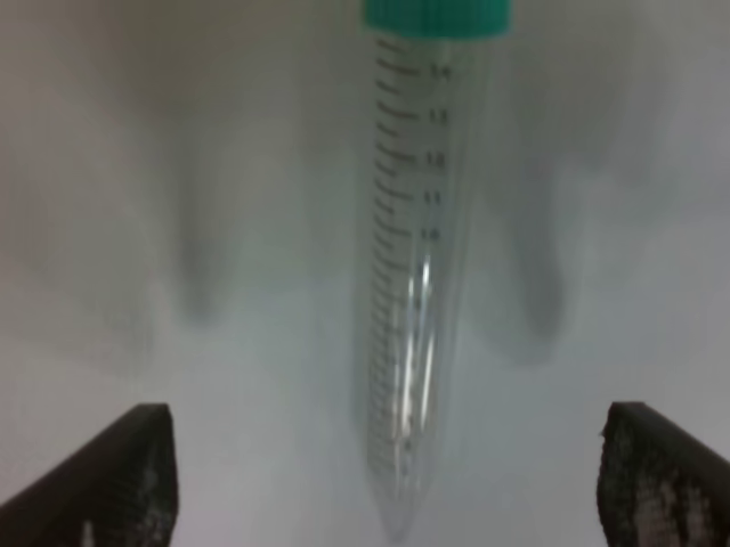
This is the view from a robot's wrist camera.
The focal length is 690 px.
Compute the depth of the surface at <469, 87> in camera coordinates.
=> 0.114 meters
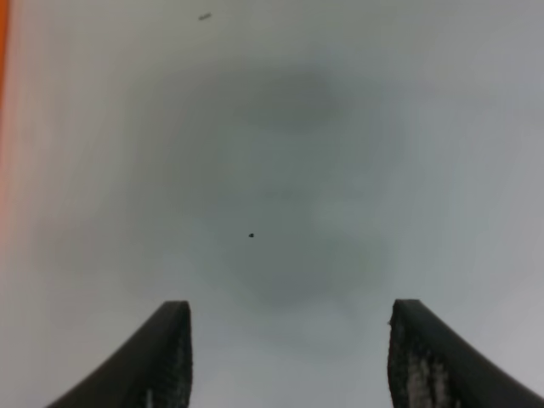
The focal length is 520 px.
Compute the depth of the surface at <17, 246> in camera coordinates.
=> 0.298 meters
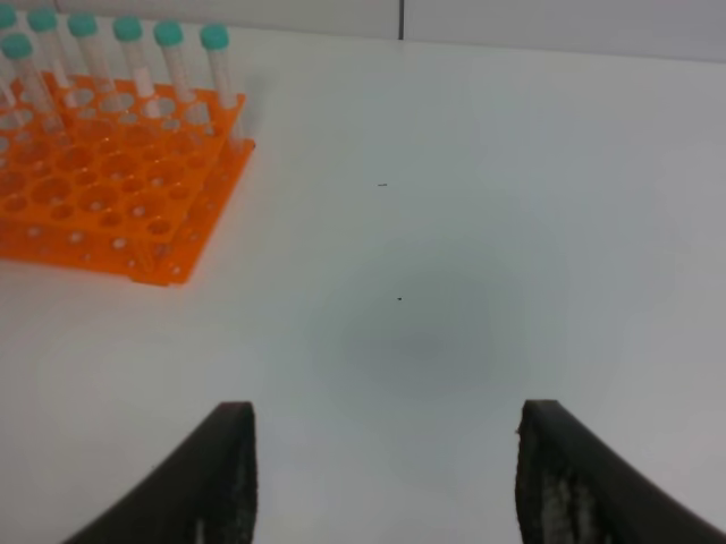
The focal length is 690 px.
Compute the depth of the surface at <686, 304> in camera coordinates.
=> 0.497 meters
